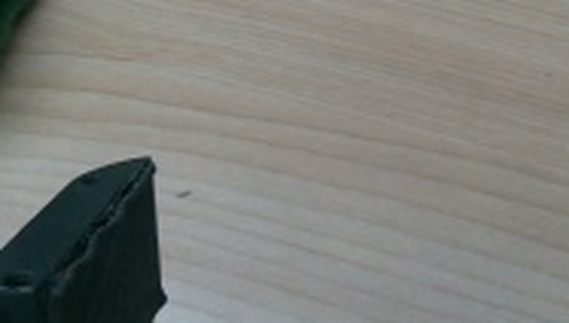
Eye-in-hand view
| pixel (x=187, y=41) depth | 0.203 m |
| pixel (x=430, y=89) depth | 0.183 m |
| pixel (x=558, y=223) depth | 0.156 m |
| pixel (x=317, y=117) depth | 0.182 m |
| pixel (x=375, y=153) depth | 0.173 m |
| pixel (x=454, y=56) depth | 0.190 m |
